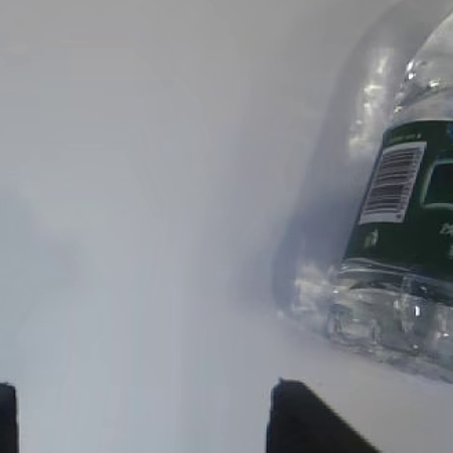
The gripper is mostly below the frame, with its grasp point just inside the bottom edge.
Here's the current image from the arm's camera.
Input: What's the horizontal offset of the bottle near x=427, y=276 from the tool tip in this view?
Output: right 9.7 cm
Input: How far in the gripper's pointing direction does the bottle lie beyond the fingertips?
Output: approx. 11.1 cm
